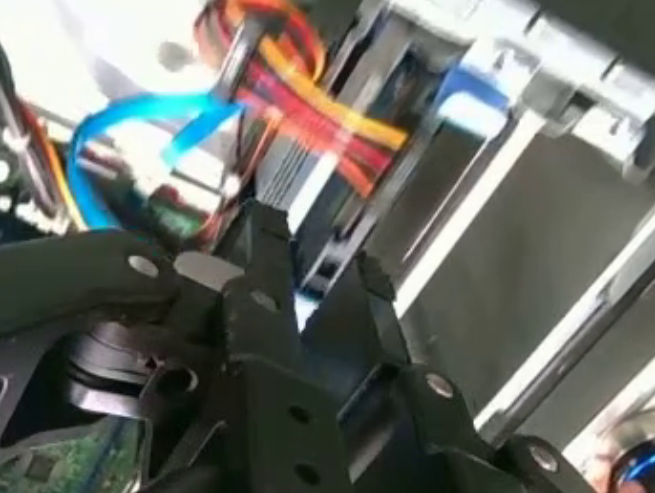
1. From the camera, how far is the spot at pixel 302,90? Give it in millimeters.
roughly 190 millimeters
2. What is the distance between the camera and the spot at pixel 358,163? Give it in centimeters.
roughly 19.6 centimeters
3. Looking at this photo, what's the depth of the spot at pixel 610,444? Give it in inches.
roughly 18.4 inches
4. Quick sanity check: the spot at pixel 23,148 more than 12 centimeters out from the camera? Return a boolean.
true
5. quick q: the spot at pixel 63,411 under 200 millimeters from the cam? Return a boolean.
true
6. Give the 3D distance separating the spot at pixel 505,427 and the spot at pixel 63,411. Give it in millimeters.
roughly 160 millimeters
